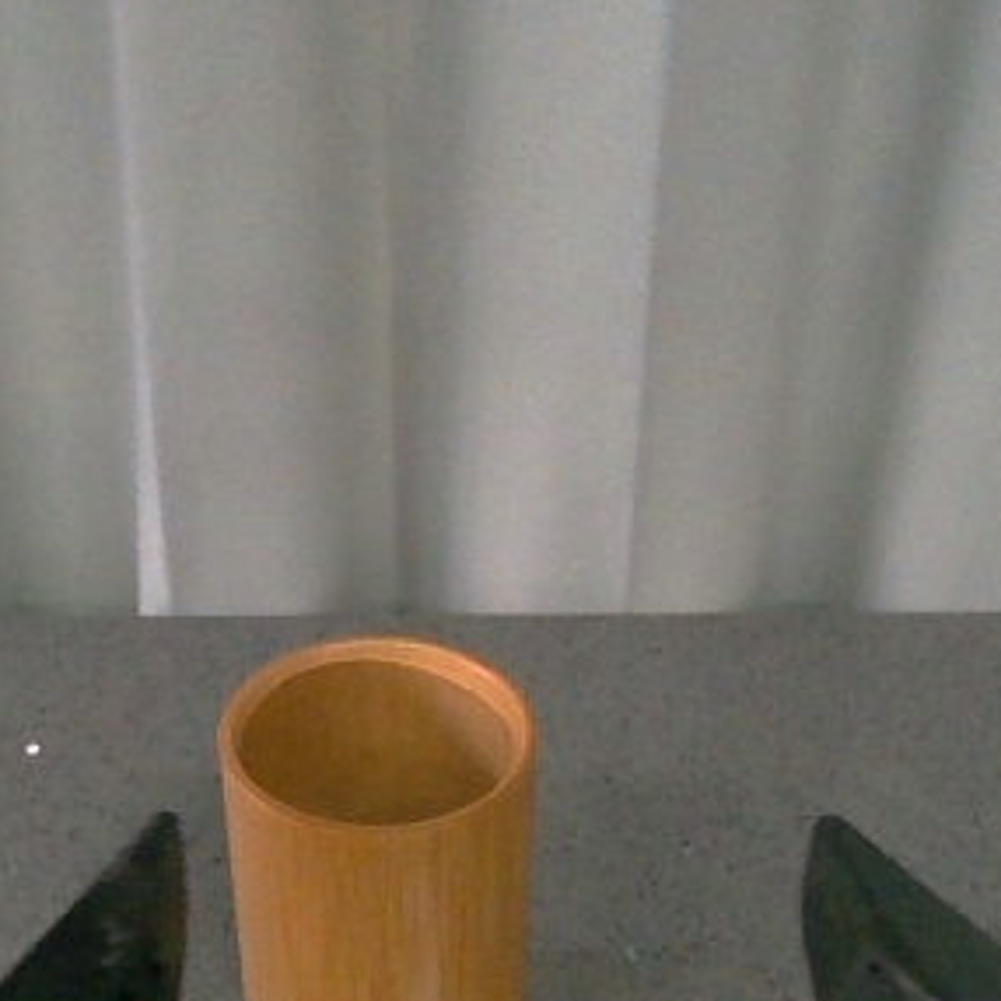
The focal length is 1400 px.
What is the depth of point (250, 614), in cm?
65.4
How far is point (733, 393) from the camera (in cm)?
59.8
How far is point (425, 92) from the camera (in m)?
0.551
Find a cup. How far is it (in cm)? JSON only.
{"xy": [379, 757], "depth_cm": 41.1}
